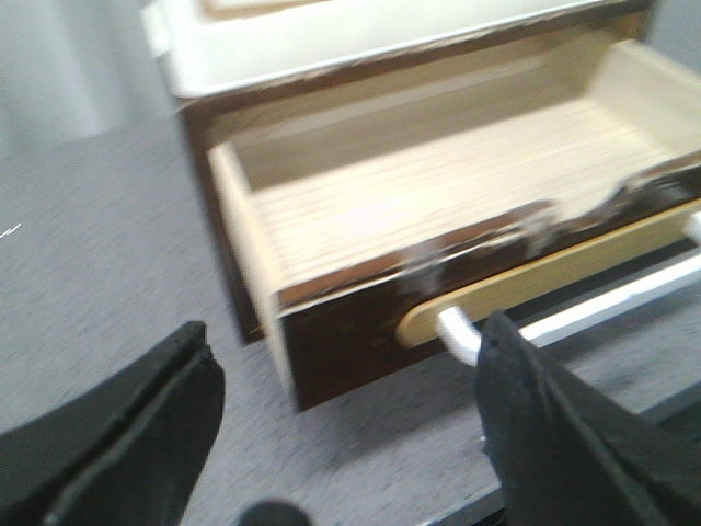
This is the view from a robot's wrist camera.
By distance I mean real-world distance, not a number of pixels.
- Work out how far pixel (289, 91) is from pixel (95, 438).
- 278mm.
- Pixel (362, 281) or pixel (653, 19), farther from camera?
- Pixel (653, 19).
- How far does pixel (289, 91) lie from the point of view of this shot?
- 322mm.
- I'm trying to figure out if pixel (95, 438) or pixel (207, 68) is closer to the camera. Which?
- Pixel (95, 438).
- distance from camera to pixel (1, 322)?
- 481mm.
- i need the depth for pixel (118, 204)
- 608mm.
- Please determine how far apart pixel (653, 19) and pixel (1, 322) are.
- 586mm.
